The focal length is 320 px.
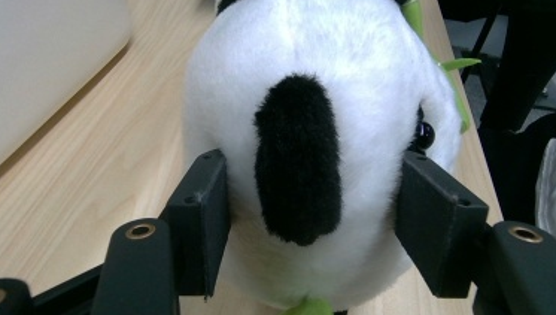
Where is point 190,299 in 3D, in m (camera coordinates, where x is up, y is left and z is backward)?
(-0.073, 0.045, -0.169)

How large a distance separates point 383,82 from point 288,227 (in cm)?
4.4

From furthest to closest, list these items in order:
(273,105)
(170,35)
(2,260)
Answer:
(170,35) > (2,260) > (273,105)

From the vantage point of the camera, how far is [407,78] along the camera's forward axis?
0.09m

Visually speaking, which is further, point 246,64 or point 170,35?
point 170,35

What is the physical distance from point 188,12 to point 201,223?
1.093ft

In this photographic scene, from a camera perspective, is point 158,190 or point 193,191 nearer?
point 193,191

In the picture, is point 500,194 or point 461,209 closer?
point 461,209

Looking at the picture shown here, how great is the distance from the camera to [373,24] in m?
0.08

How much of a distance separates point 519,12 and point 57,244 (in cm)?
47.9

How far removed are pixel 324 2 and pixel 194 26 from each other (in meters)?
0.28

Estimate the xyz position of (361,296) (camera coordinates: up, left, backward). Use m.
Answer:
(-0.044, -0.026, -0.103)

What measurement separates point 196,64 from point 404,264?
9.1 cm

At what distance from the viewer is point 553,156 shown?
1.037 feet

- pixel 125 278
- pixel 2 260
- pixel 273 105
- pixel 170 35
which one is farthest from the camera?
pixel 170 35

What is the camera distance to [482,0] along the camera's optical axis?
4.031ft

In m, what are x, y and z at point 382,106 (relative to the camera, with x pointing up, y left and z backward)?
(0.013, -0.027, -0.082)

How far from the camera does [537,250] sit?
58 mm

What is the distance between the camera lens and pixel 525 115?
1.678 ft

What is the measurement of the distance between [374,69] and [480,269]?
5.1cm

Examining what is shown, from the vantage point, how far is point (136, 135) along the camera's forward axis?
0.776 ft

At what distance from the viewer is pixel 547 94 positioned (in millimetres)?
1300

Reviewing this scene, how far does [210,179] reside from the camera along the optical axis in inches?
3.01
